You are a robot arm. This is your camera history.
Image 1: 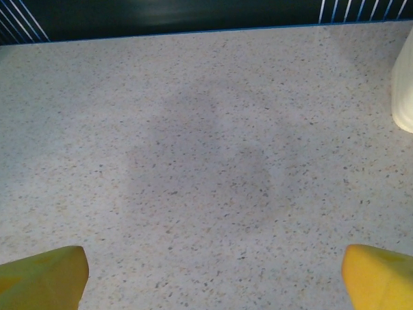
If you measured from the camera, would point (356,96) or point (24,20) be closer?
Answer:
point (356,96)
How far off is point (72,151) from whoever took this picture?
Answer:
36.2 centimetres
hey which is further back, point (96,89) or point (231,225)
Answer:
point (96,89)
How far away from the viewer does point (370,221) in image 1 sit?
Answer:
25.3 centimetres
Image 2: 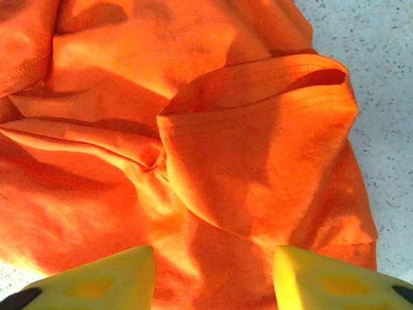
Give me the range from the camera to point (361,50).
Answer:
21.8 centimetres
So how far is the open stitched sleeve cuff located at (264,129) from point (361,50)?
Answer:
11.4 centimetres
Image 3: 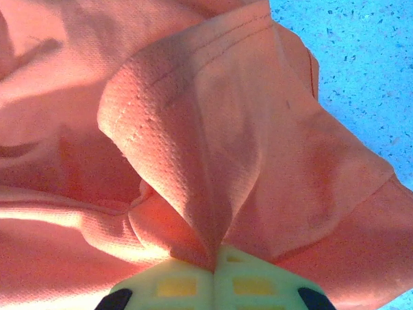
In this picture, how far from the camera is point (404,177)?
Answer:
20.4 centimetres
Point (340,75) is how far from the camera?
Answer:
21.0 centimetres
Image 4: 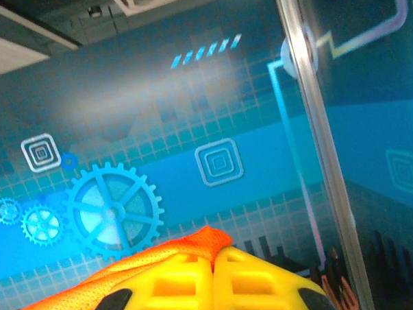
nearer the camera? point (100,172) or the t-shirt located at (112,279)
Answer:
the t-shirt located at (112,279)
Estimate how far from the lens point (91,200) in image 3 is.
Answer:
18.3 centimetres
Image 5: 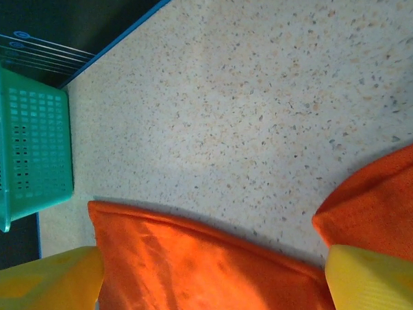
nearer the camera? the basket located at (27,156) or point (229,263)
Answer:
point (229,263)
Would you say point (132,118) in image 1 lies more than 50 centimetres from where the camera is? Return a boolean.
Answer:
false
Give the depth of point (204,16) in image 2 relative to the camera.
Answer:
19.5 centimetres
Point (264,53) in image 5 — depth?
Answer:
19.1 centimetres
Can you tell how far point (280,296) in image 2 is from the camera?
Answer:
8.5 centimetres
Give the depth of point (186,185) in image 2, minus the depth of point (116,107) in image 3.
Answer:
9.3 centimetres
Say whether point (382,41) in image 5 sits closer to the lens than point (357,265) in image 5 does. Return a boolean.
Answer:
false
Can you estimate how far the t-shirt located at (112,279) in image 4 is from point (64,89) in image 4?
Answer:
72.7 centimetres
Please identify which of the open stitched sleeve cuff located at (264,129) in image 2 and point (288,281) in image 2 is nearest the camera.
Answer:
point (288,281) in image 2
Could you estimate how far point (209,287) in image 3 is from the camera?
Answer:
6.3 centimetres
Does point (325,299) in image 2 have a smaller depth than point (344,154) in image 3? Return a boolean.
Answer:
true
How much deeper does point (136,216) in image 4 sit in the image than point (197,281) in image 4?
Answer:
68.7 centimetres
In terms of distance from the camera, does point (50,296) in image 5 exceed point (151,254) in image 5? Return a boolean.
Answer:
false
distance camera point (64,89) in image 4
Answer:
70.5 centimetres
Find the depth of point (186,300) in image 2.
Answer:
19.1 centimetres
